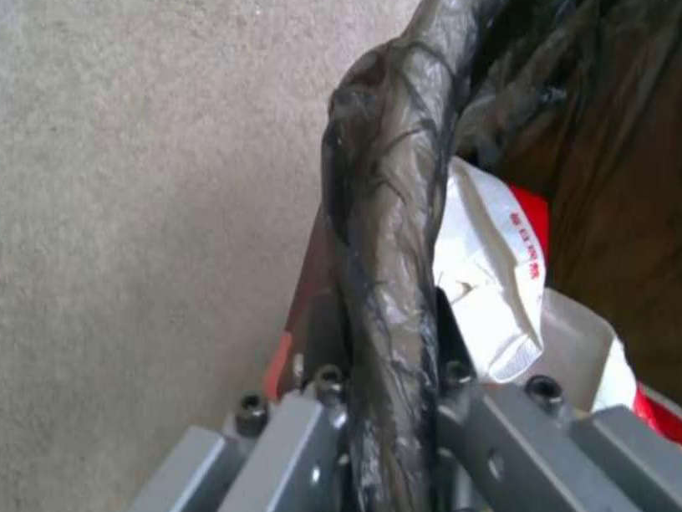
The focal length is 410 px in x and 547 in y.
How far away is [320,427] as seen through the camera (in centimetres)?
9.1

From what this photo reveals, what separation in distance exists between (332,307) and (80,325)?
11.54 inches

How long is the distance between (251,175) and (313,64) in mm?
109

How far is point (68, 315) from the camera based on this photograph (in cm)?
32.6

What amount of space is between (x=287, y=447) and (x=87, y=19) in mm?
393

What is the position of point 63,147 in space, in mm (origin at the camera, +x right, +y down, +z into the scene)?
(-236, -69, 340)

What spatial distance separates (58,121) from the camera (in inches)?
13.41

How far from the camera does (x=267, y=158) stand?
39.0 centimetres

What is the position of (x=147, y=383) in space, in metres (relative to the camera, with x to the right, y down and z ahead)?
(-0.162, 0.080, 0.335)

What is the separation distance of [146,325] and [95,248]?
0.211 ft

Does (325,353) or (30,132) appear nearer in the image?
(325,353)

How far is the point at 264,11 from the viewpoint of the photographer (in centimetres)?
40.6

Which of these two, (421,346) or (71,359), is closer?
(421,346)

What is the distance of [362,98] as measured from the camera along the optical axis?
0.451 ft

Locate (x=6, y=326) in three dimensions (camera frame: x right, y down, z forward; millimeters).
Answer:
(-264, 42, 313)

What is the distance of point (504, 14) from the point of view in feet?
0.571

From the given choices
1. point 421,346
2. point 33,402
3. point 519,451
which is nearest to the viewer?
point 519,451

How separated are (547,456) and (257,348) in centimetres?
31.3

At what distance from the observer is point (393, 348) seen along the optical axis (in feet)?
0.336

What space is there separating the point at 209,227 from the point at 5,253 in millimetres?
158

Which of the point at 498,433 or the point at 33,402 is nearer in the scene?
the point at 498,433

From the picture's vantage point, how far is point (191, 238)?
1.182 feet

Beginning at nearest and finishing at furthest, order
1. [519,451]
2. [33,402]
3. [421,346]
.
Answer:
1. [519,451]
2. [421,346]
3. [33,402]
